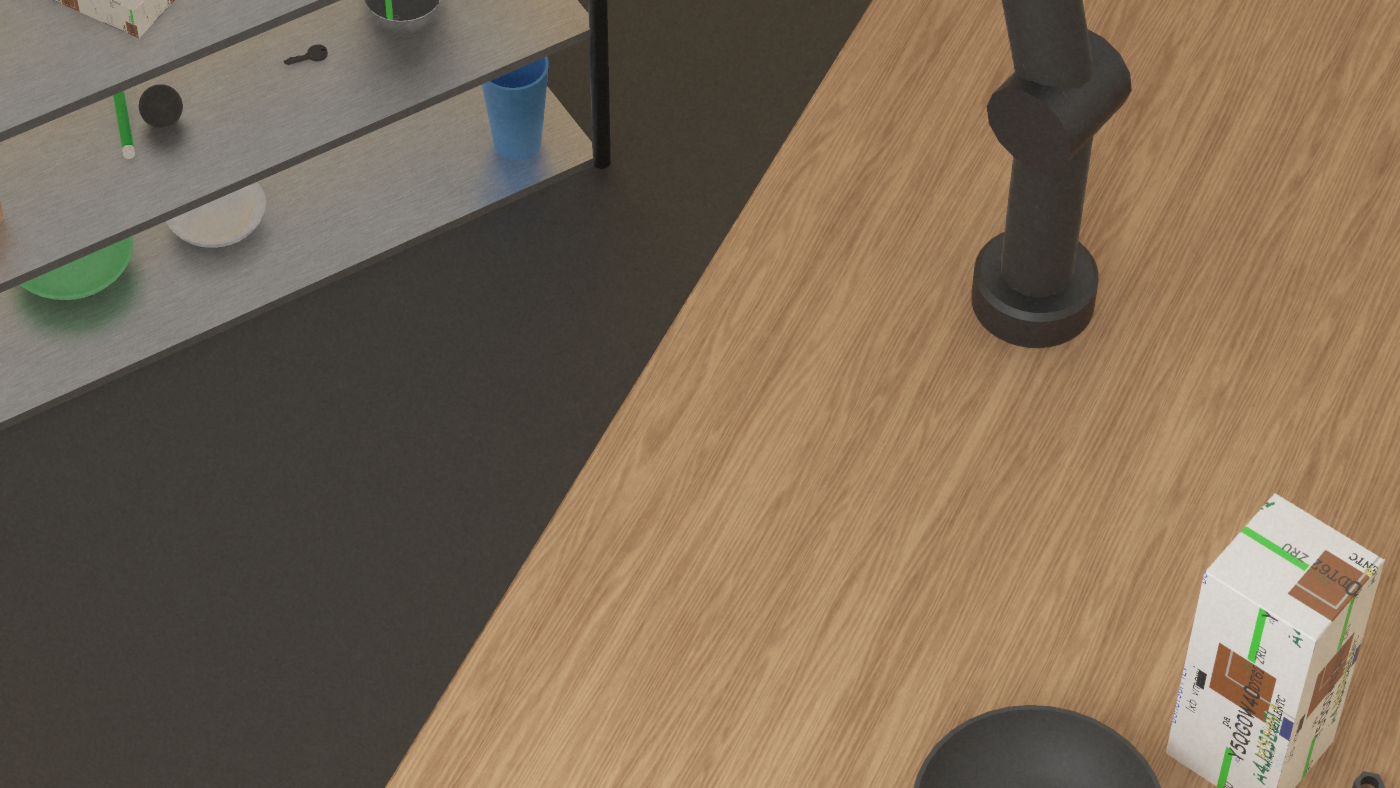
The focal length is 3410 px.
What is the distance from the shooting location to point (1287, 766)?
1961 mm

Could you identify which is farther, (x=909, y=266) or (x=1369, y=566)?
(x=909, y=266)

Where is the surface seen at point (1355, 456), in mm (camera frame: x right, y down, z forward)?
(416, 40, 2162)

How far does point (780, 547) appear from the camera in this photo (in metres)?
2.115

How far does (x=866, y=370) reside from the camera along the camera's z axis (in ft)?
7.225

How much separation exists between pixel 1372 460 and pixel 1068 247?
9.25 inches

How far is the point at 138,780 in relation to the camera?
9.512 feet

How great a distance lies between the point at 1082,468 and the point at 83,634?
1157 mm

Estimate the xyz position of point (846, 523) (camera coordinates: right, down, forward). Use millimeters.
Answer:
(91, 81, 2127)

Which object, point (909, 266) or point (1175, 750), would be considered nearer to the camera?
point (1175, 750)

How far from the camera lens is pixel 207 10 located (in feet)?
9.667

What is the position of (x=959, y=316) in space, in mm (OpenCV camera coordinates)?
(170, -51, 2231)

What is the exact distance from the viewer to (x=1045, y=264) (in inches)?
85.40

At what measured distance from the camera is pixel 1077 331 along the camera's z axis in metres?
2.212

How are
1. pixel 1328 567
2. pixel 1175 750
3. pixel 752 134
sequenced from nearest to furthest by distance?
1. pixel 1328 567
2. pixel 1175 750
3. pixel 752 134

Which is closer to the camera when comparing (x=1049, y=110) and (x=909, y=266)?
(x=1049, y=110)

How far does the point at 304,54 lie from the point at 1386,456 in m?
1.327

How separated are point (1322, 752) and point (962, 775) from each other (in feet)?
0.713

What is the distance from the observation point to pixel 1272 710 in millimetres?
1919

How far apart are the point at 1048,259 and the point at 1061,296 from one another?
3.9 centimetres

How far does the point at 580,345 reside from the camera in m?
3.195

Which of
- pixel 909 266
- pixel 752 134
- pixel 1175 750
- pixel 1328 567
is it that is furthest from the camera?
pixel 752 134

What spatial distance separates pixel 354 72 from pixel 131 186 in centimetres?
23.8
